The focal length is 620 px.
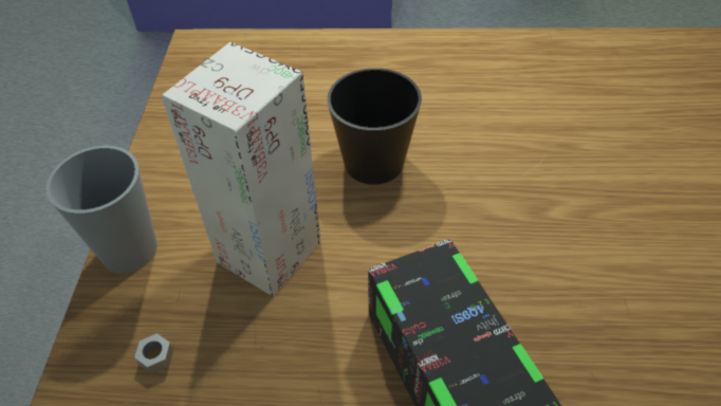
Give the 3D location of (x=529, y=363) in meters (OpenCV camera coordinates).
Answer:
(0.116, 0.110, 0.435)

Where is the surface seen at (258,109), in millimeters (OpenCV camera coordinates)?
(-68, -62, 409)

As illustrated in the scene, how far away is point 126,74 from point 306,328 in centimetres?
144.6

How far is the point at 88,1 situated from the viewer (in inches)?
78.61

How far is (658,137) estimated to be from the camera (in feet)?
2.205

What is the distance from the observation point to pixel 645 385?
0.498 m

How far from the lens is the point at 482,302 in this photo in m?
0.466

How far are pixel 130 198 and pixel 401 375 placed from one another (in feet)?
0.859

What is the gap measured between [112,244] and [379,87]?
294 mm

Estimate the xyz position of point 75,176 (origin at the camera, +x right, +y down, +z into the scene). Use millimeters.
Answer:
(-249, -24, 534)

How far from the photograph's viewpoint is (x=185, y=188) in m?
0.636

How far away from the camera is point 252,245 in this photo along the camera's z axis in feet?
1.650

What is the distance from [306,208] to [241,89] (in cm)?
14.1

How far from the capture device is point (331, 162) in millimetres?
657

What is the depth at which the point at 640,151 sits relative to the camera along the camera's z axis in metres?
0.659

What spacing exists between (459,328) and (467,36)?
1.513 ft

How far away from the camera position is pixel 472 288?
47.4cm
